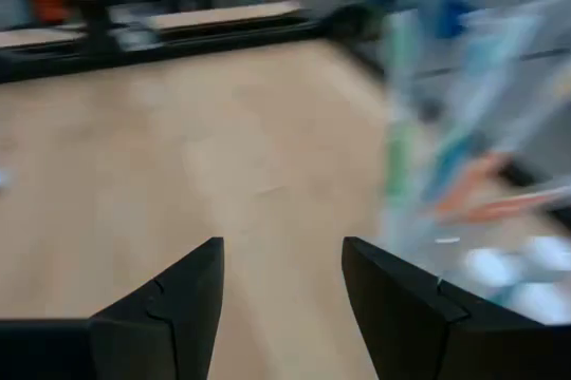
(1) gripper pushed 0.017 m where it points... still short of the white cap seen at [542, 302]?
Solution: yes
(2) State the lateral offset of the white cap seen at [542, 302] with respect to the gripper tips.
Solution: 12.8 cm right
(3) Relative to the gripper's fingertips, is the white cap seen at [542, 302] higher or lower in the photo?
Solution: lower
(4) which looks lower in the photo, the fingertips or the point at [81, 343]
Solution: the point at [81, 343]
